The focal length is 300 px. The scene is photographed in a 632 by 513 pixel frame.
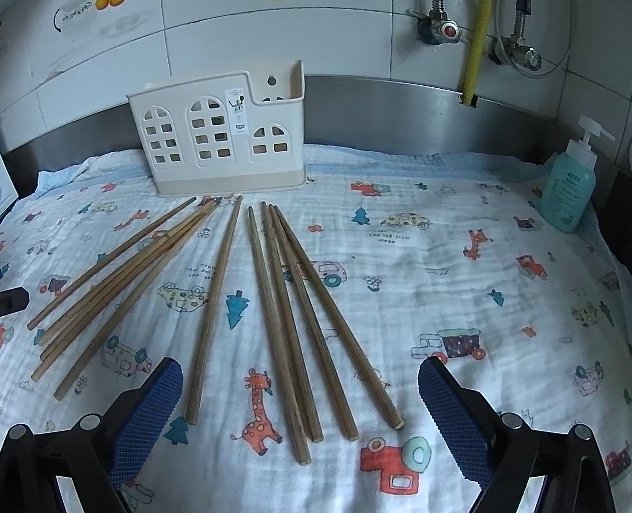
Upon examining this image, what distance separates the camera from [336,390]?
0.529ft

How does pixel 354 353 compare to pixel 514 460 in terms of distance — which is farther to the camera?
pixel 354 353

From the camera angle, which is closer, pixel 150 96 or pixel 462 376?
pixel 462 376

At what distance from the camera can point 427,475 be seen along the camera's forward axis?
0.397 feet

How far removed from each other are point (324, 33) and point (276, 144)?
20.6 centimetres

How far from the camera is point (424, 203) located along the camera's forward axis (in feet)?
1.031

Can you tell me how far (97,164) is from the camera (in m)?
0.393

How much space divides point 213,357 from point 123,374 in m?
0.071

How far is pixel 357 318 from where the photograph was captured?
205 mm

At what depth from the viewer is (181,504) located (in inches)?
4.18

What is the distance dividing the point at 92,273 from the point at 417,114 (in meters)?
0.458

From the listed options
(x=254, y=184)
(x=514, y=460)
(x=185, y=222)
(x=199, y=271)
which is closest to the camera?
(x=514, y=460)

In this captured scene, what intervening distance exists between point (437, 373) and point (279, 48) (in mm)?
436

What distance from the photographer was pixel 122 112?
0.368 metres

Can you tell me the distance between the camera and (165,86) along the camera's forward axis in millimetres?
238

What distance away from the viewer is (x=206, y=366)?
0.174 meters

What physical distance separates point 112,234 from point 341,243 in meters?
0.253

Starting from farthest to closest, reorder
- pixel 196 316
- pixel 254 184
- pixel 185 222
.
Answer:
pixel 254 184, pixel 185 222, pixel 196 316

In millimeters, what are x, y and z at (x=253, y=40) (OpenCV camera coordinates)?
(-84, -313, 338)

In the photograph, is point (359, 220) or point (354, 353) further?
point (359, 220)

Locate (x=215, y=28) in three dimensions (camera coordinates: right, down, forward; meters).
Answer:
(-0.137, -0.336, 0.319)

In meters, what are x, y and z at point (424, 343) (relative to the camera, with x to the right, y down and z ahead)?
(0.076, 0.059, 0.189)

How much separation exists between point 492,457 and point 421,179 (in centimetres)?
35.9
